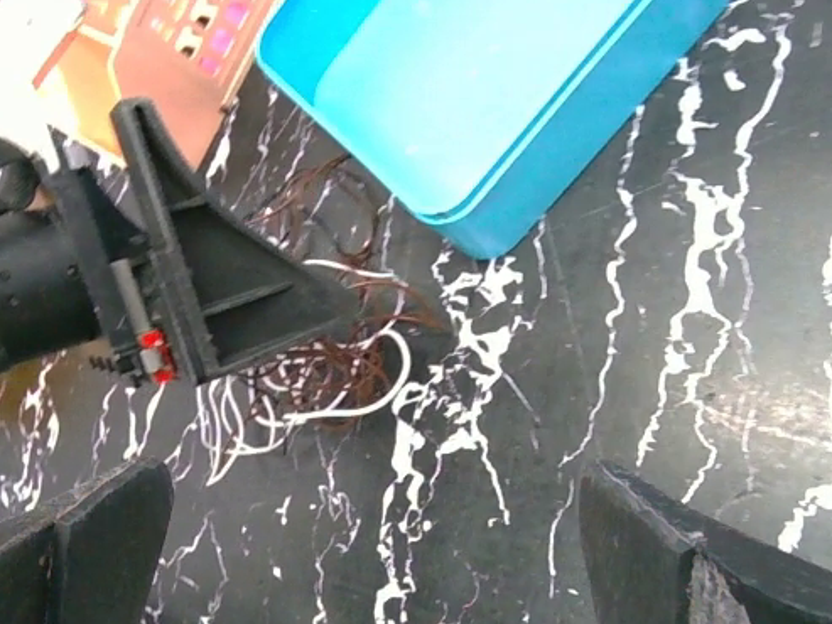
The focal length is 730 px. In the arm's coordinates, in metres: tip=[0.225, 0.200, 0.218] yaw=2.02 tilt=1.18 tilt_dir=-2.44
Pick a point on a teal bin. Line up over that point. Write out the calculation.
Teal bin: pixel (471, 78)
Spot straight below the gripper: (628, 519)
Error right in the picture ≈ -0.063 m
Error up in the picture ≈ 0.239 m
Picture right, in the arm's axes = (cos(yaw), sin(yaw)) = (cos(2.02), sin(2.02)) = (-0.434, 0.901)
Picture up, in the arm's axes = (-sin(yaw), cos(yaw)) = (-0.901, -0.434)
Move = error right · picture right + error up · picture up = -0.063 · (-0.434, 0.901) + 0.239 · (-0.901, -0.434) = (-0.188, -0.160) m
Target = tip + move = (0.225, 0.200) + (-0.188, -0.160) = (0.037, 0.040) m
Length of the move = √((-0.188)² + (-0.160)²) = 0.247 m
Lined up already (within 0.02 m)? 0.247 ≥ 0.02, so no
